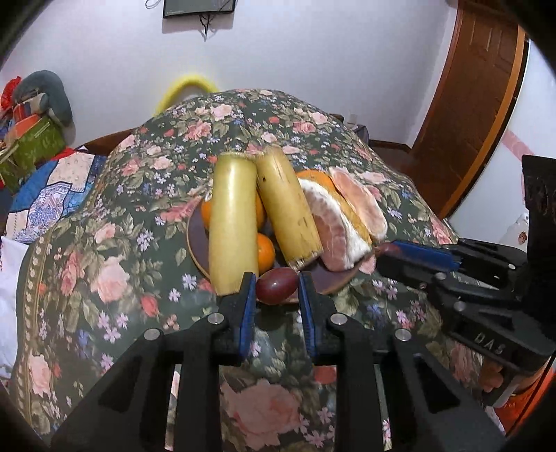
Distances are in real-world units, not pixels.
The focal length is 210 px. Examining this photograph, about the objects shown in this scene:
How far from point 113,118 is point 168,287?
4.772 feet

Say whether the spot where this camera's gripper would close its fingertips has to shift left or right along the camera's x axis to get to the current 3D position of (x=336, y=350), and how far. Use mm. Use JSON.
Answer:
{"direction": "right", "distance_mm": 22}

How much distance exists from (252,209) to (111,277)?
0.15 metres

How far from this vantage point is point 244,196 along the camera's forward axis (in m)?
0.15

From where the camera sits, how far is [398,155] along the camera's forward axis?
1885 millimetres

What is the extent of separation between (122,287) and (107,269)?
0.094 ft

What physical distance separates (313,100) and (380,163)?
117.4 cm

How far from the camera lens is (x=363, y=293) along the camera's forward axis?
19.0cm

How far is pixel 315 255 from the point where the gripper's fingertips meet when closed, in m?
0.05

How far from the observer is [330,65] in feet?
3.83

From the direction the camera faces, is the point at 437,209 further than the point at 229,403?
Yes

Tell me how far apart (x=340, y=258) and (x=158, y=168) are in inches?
13.38

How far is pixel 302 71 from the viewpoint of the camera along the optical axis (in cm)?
116.9

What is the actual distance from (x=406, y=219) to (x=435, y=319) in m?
0.16

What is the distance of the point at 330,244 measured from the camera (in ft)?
0.61

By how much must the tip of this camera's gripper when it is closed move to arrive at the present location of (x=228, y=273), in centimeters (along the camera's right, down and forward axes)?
(-3.3, -0.2, 0.6)

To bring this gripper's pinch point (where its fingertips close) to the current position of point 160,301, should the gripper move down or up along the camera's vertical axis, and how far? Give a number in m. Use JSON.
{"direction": "down", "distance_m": 0.032}

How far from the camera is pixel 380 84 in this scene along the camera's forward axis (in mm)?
1346

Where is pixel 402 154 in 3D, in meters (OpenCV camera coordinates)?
(1.332, -0.742, 1.927)

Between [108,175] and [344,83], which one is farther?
[344,83]

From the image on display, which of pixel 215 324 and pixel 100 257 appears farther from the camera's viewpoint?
pixel 100 257

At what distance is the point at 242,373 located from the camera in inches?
5.15

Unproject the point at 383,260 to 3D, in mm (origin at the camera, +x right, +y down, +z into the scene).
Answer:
(73, 25, 134)

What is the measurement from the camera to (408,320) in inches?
6.57

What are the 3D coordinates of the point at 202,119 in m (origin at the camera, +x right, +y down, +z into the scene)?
(-0.179, -0.246, 0.435)

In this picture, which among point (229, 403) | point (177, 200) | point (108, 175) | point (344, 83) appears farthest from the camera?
point (344, 83)

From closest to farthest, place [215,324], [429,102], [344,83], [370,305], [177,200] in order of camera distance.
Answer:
[215,324]
[370,305]
[177,200]
[344,83]
[429,102]
